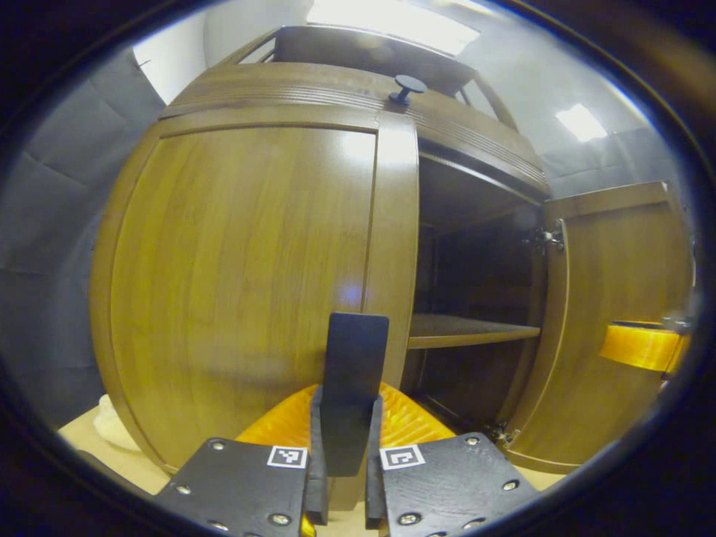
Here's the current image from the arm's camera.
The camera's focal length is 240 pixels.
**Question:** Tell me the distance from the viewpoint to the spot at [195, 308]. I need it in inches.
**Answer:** about 2.6 inches

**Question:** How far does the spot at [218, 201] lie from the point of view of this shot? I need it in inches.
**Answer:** about 2.7 inches

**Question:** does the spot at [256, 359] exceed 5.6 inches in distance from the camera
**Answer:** nope

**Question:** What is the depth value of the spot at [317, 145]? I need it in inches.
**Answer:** about 3.1 inches

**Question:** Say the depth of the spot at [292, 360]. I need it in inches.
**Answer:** about 2.8 inches

